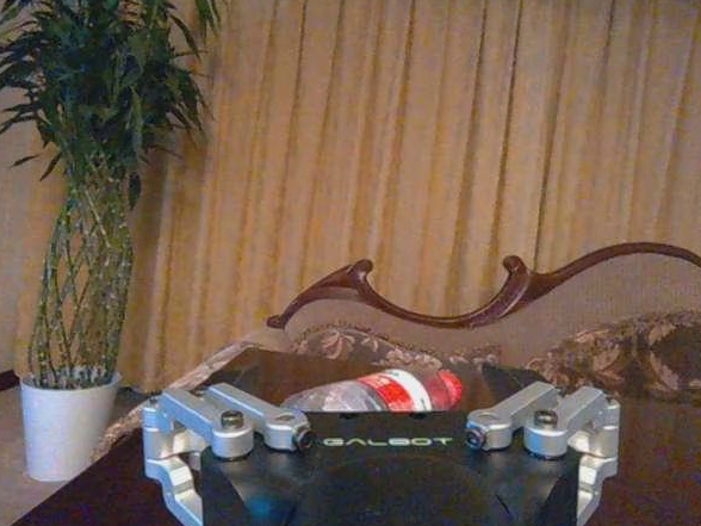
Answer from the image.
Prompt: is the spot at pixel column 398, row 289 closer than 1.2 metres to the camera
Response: Nope

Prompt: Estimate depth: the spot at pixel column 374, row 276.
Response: 2.27 metres

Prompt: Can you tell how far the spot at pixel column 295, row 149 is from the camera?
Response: 2.29 metres

